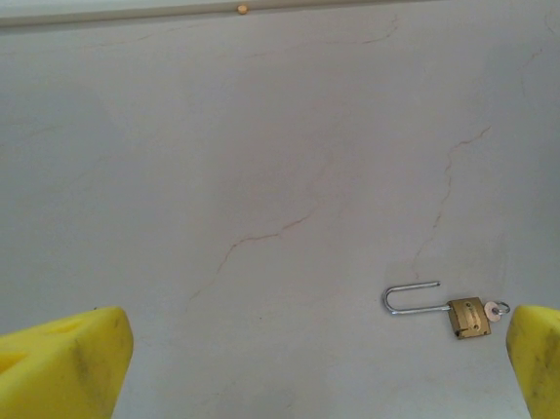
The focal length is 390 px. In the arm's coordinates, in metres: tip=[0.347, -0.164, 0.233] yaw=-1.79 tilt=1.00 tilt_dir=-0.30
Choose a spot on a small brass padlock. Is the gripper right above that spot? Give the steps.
Small brass padlock: at (471, 317)
Going straight down, the gripper lands at: (284, 387)
Gap right in the image: about 0.146 m
Gap up in the image: about 0.049 m
Image right, in the arm's axes = (cos(yaw), sin(yaw)) = (cos(-1.79), sin(-1.79)) = (-0.217, -0.976)
Image up, in the arm's axes = (-sin(yaw), cos(yaw)) = (0.976, -0.217)
Move = gap right * image right + gap up * image up = 0.146 * (-0.217, -0.976) + 0.049 * (0.976, -0.217) = (0.016, -0.153) m
New position = tip + move = (0.347, -0.164) + (0.016, -0.153) = (0.363, -0.317) m
Distance to move = sqrt(0.016^2 + (-0.153)^2) = 0.154 m
Lined up (within 0.02 m)? 0.154 >= 0.02, so no
